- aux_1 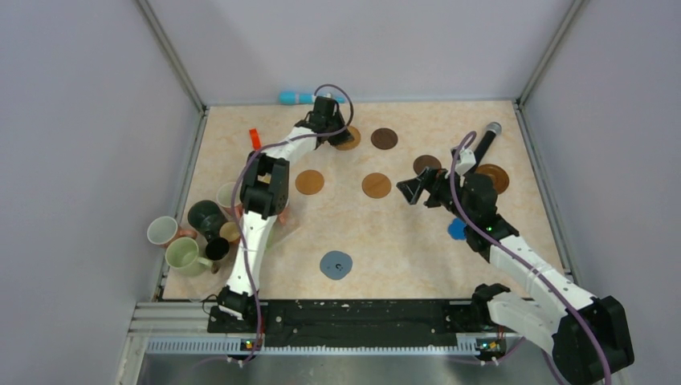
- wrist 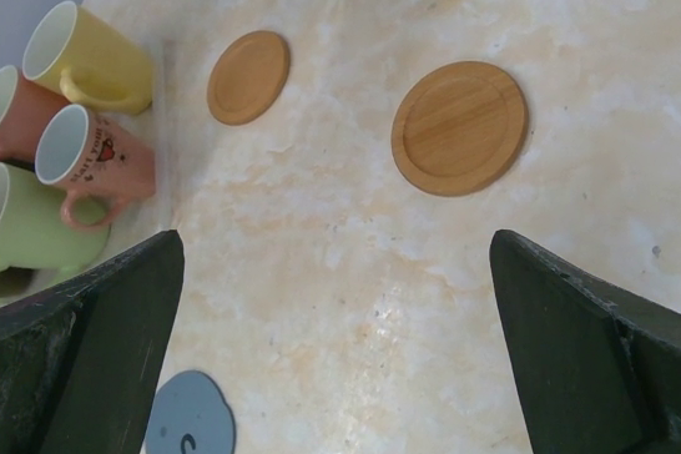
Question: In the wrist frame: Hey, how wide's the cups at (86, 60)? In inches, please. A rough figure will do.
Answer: 5 inches

